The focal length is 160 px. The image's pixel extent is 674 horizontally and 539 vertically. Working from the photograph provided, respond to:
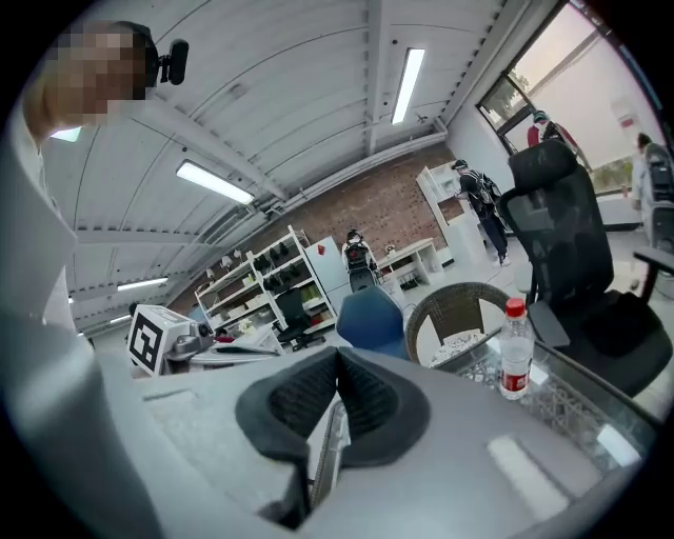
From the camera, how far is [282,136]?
173.3 cm

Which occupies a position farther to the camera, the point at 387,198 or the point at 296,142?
the point at 387,198

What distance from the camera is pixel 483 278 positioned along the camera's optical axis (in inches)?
70.07

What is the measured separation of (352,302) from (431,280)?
2202mm

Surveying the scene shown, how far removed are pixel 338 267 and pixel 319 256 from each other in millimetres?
381

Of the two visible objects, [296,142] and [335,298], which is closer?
[296,142]

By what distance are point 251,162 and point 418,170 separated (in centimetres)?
325.4

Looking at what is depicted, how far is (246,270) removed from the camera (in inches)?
127.45

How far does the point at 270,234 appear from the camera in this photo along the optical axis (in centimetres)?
340.5

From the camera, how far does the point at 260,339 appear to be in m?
1.36

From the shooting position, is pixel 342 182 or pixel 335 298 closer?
pixel 335 298

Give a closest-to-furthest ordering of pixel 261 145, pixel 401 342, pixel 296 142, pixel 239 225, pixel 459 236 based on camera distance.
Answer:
1. pixel 401 342
2. pixel 261 145
3. pixel 296 142
4. pixel 459 236
5. pixel 239 225

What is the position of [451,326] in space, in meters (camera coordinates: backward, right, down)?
(-0.747, 0.626, 0.334)

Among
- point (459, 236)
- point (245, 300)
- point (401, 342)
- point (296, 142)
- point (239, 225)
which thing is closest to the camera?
point (401, 342)

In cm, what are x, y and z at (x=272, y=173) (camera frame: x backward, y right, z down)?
(-234.9, -113.1, -159.7)

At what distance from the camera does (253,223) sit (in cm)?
308.1

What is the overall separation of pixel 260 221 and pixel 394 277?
291.0cm

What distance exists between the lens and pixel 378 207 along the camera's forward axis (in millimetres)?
3119

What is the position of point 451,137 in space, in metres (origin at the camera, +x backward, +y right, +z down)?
(-2.548, 2.559, -2.962)

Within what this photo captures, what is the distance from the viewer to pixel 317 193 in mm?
3015

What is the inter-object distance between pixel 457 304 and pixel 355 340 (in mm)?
684

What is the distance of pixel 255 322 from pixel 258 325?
90mm

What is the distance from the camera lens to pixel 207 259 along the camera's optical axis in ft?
11.40
